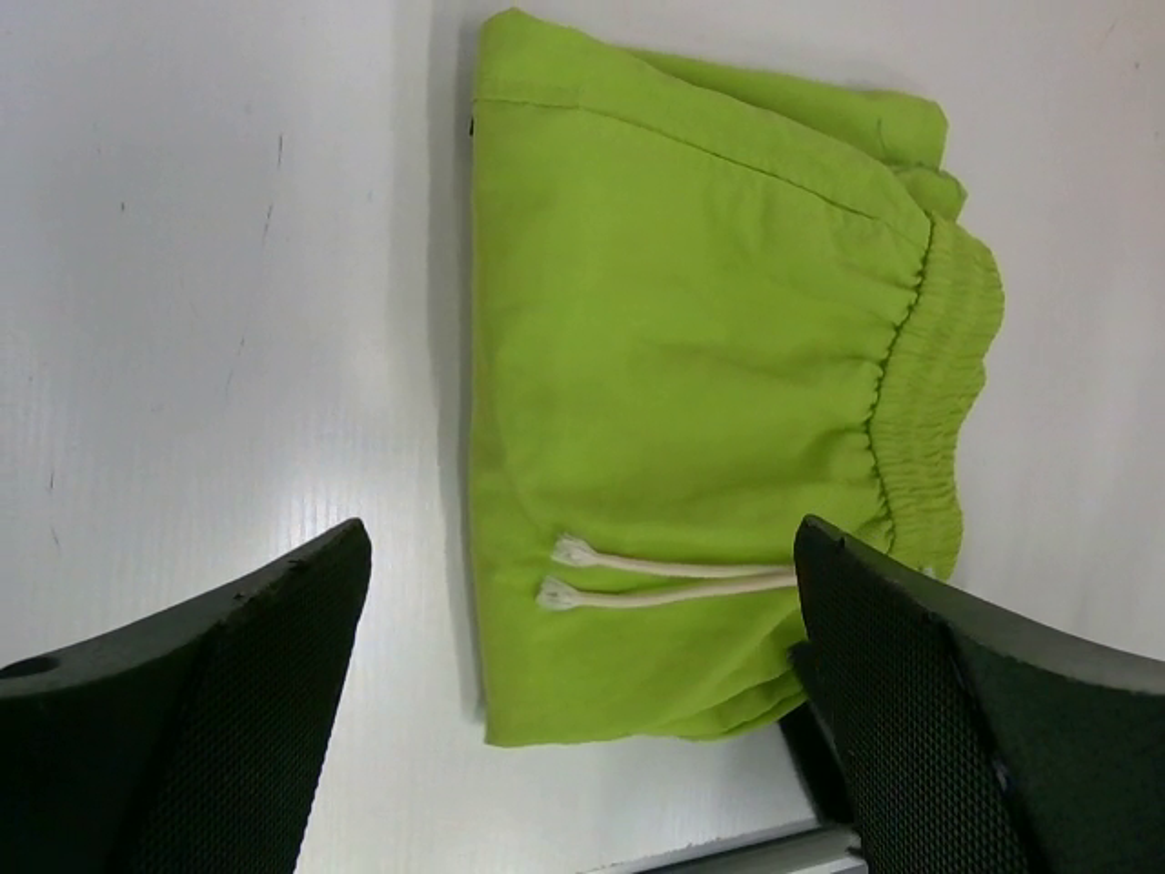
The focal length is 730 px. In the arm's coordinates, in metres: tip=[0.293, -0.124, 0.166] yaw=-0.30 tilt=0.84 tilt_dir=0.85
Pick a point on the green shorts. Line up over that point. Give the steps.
Green shorts: at (692, 365)
Going straight down, the gripper lands at: (471, 437)
Offset right in the picture ≈ 0.090 m
Offset up in the picture ≈ 0.021 m
Picture right, in the arm's axes = (cos(yaw), sin(yaw)) = (cos(-0.30), sin(-0.30)) = (0.955, -0.296)
Picture up, in the arm's axes = (-sin(yaw), cos(yaw)) = (0.296, 0.955)
Move = offset right * picture right + offset up * picture up = 0.090 * (0.955, -0.296) + 0.021 * (0.296, 0.955) = (0.092, -0.007) m
Target = tip + move = (0.293, -0.124) + (0.092, -0.007) = (0.385, -0.131) m
Distance to move = sqrt(0.092^2 + (-0.007)^2) = 0.092 m
Lined up before moving (within 0.02 m)? 0.092 >= 0.02, so no
